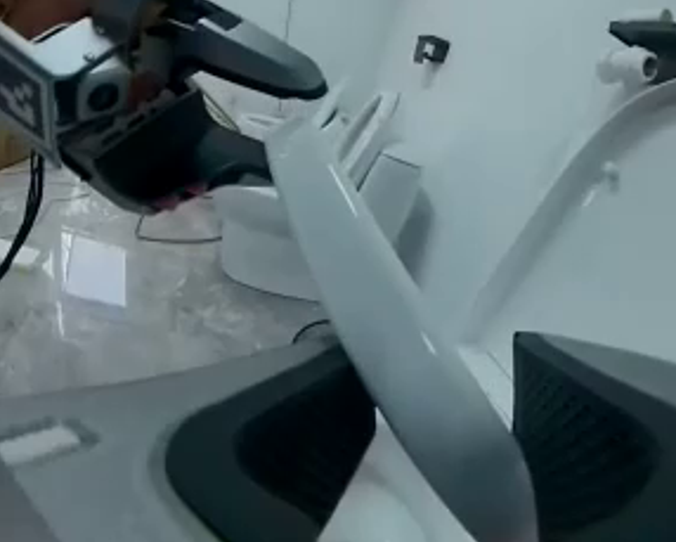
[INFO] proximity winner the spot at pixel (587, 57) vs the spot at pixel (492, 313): The spot at pixel (492, 313).
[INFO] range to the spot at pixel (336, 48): 86 inches.
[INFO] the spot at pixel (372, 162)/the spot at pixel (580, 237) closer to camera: The spot at pixel (580, 237).
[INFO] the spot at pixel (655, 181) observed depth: 13 inches.
